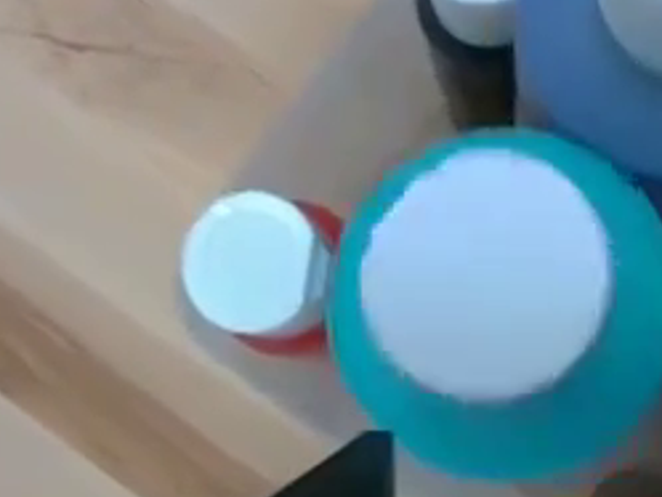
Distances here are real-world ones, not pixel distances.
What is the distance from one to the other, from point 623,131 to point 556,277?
0.120 feet

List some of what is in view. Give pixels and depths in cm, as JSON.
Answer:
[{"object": "teal-capped bottle", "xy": [509, 306], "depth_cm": 9.1}]

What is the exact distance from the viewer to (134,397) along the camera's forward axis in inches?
10.86

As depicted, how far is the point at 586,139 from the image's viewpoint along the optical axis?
0.12 meters

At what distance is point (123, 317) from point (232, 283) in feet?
0.41

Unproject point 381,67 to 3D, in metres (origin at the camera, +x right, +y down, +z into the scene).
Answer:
(0.017, -0.055, 0.274)

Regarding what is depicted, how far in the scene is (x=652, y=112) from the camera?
0.11m

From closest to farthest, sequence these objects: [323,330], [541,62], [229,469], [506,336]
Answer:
1. [506,336]
2. [541,62]
3. [323,330]
4. [229,469]

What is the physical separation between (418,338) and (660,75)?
0.05 meters

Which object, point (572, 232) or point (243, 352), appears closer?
point (572, 232)

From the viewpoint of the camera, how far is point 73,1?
0.30 meters

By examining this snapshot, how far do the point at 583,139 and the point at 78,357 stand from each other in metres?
0.20

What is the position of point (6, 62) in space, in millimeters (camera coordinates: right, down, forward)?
(-102, -59, 304)

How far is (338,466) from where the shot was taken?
0.09 meters

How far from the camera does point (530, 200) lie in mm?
93

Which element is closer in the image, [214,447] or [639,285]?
[639,285]

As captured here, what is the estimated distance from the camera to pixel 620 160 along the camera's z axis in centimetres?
11.9

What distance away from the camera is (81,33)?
29.9 centimetres
